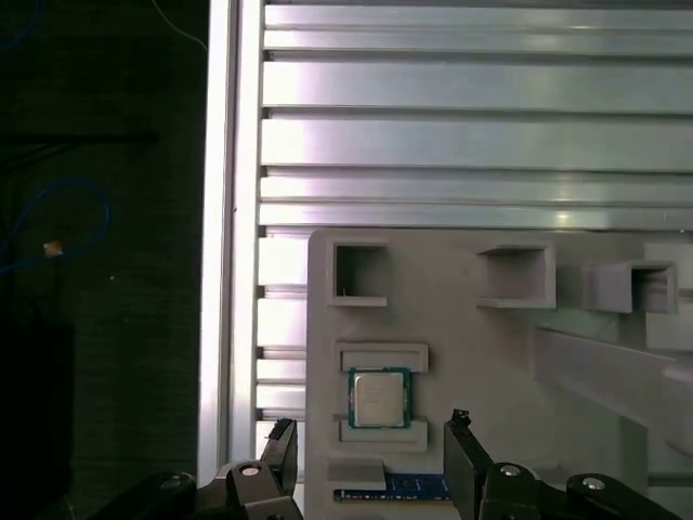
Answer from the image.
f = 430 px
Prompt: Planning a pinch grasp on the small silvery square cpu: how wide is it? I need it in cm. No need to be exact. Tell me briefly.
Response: Close to 4 cm.

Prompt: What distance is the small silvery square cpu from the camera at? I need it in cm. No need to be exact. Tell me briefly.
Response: About 26 cm.

